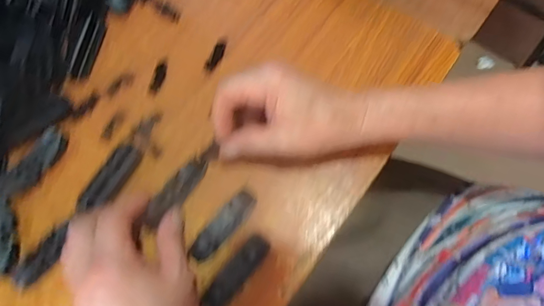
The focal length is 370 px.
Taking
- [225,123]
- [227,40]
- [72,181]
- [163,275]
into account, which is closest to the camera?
[163,275]

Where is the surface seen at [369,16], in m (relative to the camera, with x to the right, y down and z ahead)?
(0.100, -0.139, 0.375)

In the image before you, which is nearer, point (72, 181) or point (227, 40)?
point (72, 181)

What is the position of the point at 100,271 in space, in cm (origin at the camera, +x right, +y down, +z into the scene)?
(-11.6, 8.0, 24.9)

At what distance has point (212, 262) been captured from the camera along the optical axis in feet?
1.029

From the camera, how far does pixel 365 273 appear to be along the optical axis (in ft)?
1.360

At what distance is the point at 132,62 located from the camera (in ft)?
1.188

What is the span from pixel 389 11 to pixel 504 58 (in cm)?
84.1

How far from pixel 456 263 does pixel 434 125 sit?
0.493 ft

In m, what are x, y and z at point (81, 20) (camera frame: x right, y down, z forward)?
(-0.194, -0.135, 0.376)

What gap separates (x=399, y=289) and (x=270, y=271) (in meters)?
0.156

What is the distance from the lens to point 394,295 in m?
0.384

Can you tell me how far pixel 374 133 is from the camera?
0.292m

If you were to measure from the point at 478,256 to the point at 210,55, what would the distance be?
12.09 inches

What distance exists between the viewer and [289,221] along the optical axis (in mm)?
322

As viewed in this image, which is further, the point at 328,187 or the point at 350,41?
the point at 350,41

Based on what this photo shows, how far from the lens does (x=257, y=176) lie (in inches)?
12.96

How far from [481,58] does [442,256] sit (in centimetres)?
85.7

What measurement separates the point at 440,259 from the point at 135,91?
1.124 ft

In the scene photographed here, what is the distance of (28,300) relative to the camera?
31.0 cm

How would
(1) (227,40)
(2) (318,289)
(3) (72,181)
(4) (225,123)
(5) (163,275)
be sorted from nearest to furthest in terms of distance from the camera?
(5) (163,275) → (4) (225,123) → (3) (72,181) → (1) (227,40) → (2) (318,289)

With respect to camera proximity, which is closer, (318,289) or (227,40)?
(227,40)

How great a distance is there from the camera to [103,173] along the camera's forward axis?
32.0 cm
